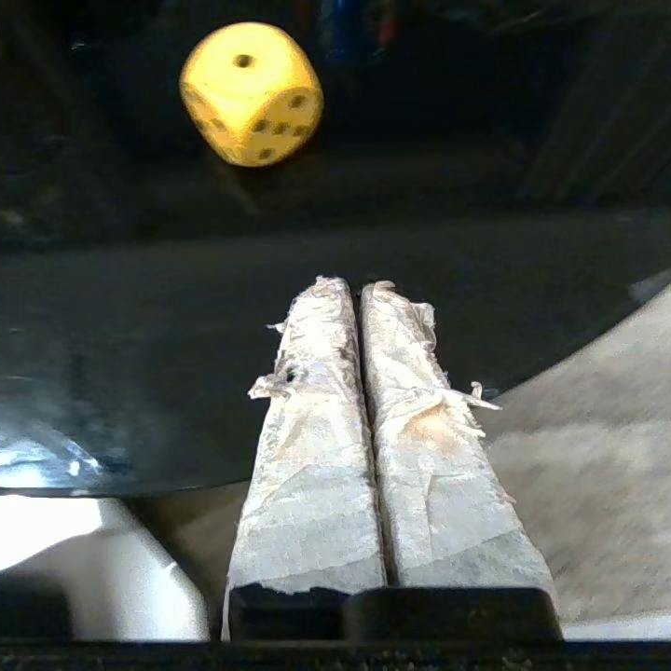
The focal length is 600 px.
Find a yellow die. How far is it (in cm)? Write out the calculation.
Pixel: (252, 96)
Endpoints: (196, 126), (307, 60)
Apparent size = sqrt((307 - 196)^2 + (126 - 60)^2) = 129 px
Real size ≈ 6.2 cm
Distance = focal length * real size / apparent size = 600 * 6.2 / 129 = 28.8 cm
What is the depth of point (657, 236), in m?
0.291
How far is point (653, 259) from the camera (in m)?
0.288
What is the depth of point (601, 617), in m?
0.601
